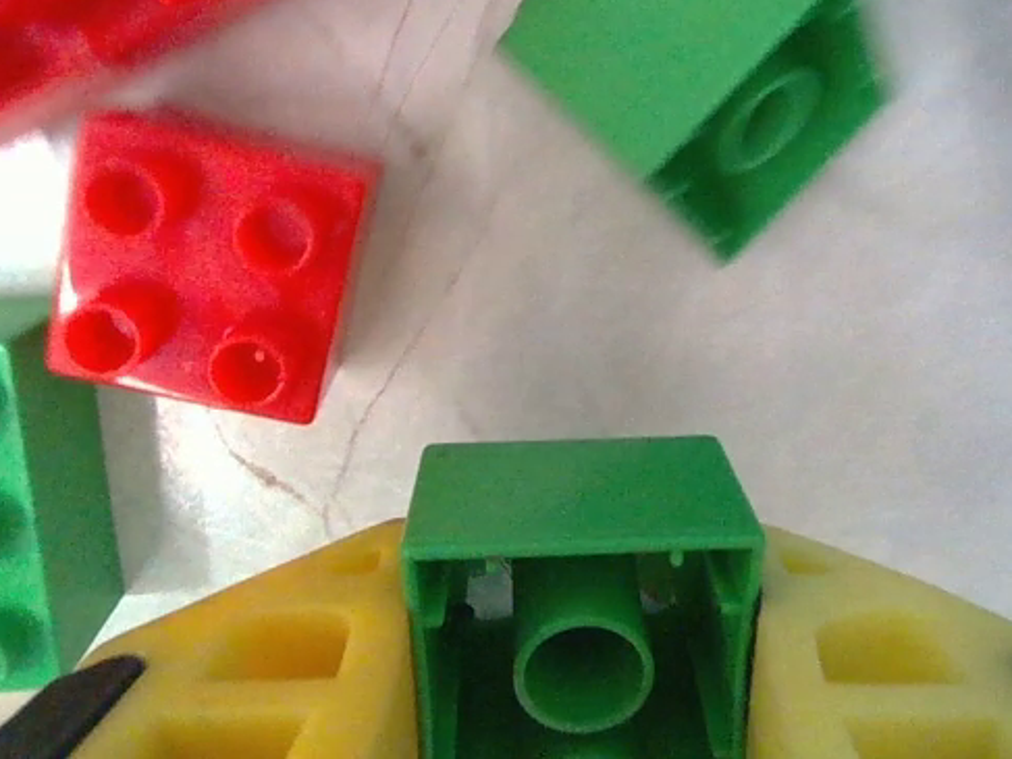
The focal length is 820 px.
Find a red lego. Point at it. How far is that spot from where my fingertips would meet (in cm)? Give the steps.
Where the fingertips would meet: pixel (579, 570), depth ≈ 9.3 cm
Red lego: pixel (212, 238), depth ≈ 9.5 cm
Forward = object depth − fingertip depth = 9.5 − 9.3 = 0.2 cm
Right of the fingertips ≈ -4.3 cm
Down from the fingertips ≈ -3.8 cm
Straight-line distance = √(forward² + right² + down²) = √(0.2² + (-4.3)² + (-3.8)²) = 5.7 cm
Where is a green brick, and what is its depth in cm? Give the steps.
Pixel: (15, 552)
Opposite edges: (16, 300), (16, 687)
Apparent size = 687 − 300 = 387 px
Physical size ≈ 4.9 cm
Distance from the camera = focal length × physical size / apparent size = 820 × 4.9 / 387 = 10.4 cm
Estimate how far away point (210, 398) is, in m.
0.099
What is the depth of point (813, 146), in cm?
10.4
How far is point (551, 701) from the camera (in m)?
0.075
